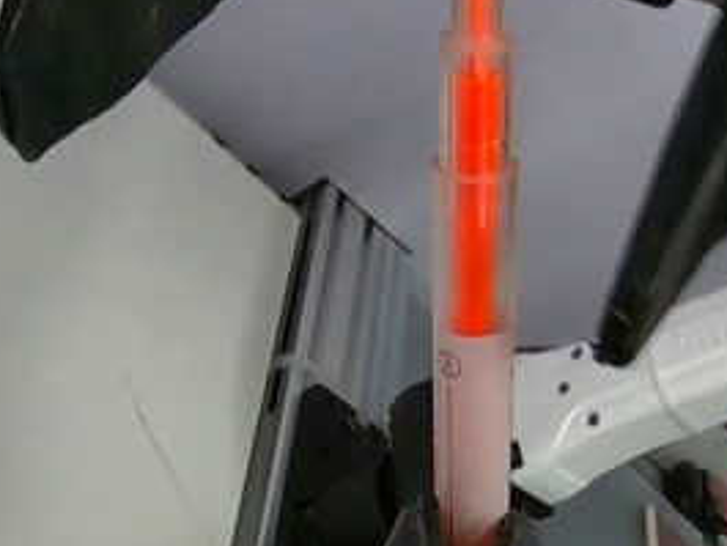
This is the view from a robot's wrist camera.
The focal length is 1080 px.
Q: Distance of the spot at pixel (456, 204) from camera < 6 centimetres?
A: no
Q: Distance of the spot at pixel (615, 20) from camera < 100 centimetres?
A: yes
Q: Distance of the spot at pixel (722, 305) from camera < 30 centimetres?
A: no
